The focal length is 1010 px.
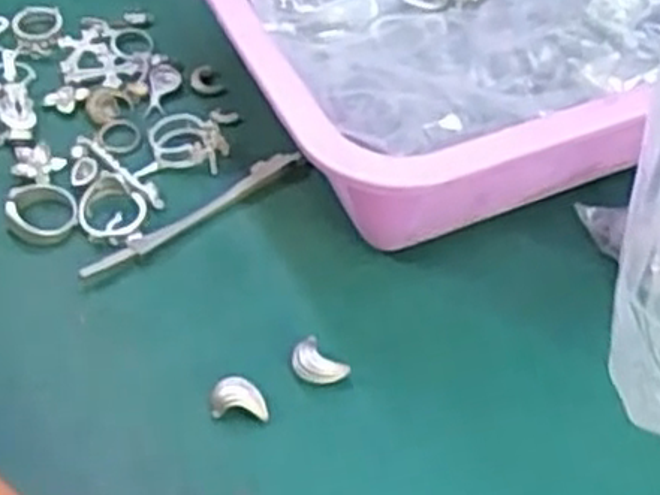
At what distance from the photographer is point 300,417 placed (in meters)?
0.36

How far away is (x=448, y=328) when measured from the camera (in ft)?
1.26

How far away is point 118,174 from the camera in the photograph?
1.352 feet

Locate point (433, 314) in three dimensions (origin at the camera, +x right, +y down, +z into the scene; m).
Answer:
(0.039, 0.025, 0.388)

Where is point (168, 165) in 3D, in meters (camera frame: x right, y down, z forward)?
(-0.067, -0.035, 0.422)

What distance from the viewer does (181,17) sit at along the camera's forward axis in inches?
19.00

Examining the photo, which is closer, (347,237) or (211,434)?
(211,434)

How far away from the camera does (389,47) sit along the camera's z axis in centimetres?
42.0

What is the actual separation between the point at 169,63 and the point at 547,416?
8.97 inches

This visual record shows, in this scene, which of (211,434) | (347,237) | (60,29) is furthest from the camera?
(60,29)

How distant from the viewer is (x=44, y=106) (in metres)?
0.44

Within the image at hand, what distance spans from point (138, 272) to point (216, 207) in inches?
1.66

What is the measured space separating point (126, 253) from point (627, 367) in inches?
8.55

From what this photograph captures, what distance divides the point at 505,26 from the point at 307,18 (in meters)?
0.09

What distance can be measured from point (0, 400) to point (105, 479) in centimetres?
4.8

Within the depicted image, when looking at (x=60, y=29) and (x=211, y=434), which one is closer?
(x=211, y=434)

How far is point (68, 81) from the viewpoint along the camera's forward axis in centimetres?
45.1

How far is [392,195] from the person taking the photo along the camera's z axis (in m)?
0.33

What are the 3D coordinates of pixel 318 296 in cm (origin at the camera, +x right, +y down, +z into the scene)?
(-0.4, 1.8, 39.0)

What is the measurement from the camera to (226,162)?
42.7 cm

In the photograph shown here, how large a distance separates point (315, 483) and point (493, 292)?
10.4cm

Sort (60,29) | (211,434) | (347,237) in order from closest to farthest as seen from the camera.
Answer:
(211,434) < (347,237) < (60,29)
